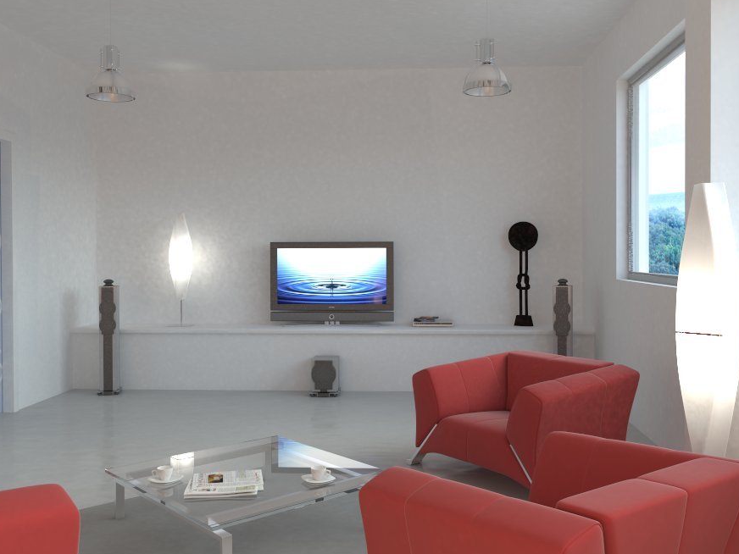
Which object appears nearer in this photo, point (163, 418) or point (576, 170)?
point (163, 418)

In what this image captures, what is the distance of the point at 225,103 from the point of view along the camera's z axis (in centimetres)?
851

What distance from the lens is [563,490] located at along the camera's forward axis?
303cm

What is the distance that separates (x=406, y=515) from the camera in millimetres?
2436

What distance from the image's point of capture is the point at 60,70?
7805 millimetres

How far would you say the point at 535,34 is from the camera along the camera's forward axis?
7004 millimetres

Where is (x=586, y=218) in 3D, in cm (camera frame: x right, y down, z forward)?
(233, -62, 800)

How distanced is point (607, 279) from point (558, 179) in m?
1.60

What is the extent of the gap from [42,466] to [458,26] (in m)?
4.94

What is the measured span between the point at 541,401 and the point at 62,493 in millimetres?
2579

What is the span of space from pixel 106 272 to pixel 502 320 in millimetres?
4549

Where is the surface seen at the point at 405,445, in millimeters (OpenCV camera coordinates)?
(270, 1264, 5647)

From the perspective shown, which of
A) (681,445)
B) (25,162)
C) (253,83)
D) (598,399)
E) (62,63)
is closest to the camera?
(598,399)

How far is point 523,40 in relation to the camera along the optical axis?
7.20m

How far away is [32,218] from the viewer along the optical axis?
7.28m

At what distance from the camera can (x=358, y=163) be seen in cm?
842

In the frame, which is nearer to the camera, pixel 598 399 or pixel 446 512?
pixel 446 512

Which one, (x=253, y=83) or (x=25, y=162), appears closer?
(x=25, y=162)

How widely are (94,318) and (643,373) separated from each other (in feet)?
19.6

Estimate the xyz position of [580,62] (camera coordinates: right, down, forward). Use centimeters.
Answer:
(228, -232, 804)

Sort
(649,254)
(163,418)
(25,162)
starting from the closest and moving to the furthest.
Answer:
(649,254) < (163,418) < (25,162)

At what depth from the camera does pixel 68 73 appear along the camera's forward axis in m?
7.97

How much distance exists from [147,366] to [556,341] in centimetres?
427
